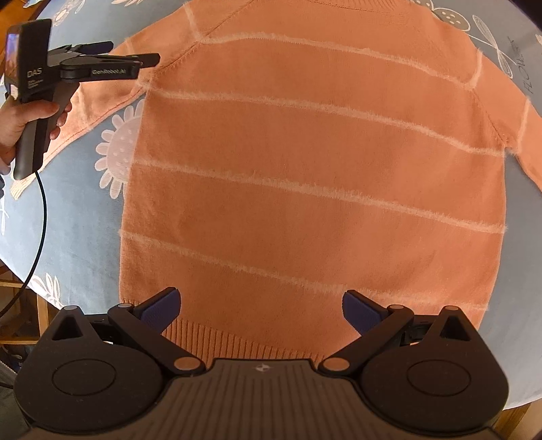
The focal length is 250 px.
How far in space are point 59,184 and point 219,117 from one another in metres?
0.29

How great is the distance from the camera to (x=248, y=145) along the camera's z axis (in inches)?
9.75

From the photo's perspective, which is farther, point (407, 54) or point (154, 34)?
point (154, 34)

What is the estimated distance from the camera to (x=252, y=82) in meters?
0.24

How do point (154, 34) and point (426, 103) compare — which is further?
point (154, 34)

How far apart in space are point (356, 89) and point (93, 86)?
398mm

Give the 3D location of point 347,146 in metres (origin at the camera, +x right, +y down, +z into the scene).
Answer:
(0.083, -0.088, 0.233)

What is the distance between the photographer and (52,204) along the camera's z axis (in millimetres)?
306

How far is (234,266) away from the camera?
253mm

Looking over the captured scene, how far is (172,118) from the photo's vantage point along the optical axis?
25.8 centimetres

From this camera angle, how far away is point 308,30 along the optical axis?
0.724ft

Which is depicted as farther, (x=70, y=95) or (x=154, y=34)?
(x=154, y=34)

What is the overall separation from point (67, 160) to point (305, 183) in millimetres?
365

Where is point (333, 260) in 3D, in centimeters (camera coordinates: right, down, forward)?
(6.6, 2.5, 23.7)

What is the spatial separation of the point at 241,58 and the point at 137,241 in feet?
0.81

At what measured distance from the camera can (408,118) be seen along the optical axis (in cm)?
22.1

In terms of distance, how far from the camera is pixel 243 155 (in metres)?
0.25

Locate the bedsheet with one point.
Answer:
(518, 68)
